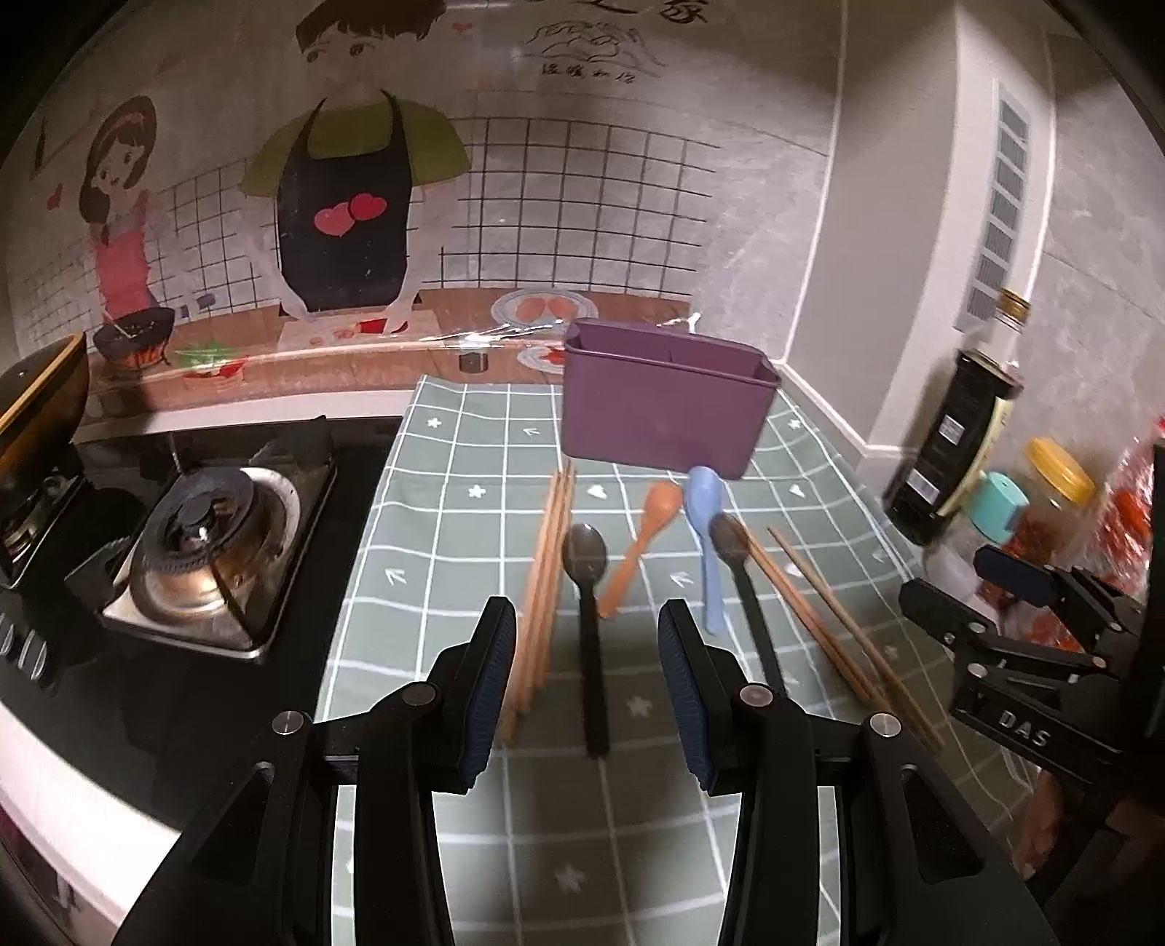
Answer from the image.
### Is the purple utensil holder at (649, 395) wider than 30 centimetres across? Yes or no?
no

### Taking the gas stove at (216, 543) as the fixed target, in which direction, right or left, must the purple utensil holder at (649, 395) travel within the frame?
left

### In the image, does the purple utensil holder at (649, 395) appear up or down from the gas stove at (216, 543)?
up

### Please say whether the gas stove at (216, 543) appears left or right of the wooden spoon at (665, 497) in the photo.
left

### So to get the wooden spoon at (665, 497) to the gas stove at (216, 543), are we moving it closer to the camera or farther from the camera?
closer

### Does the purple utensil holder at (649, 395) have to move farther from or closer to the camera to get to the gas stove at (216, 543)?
closer

